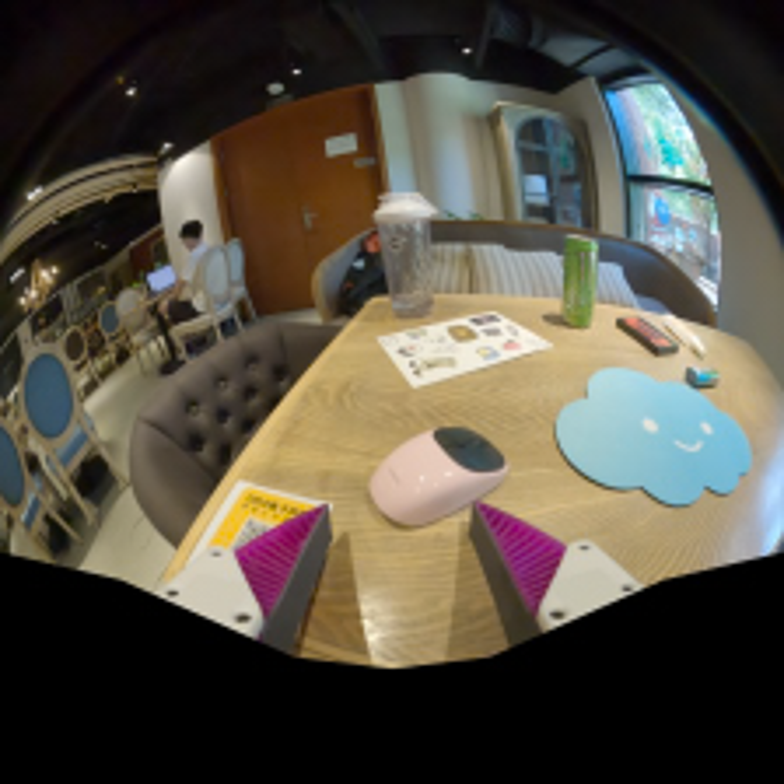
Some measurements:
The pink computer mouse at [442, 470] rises 0.03 meters from the table.
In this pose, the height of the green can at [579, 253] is 0.14 meters.
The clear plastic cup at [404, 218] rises 0.21 meters from the table.
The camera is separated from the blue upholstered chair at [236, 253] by 2.48 meters.
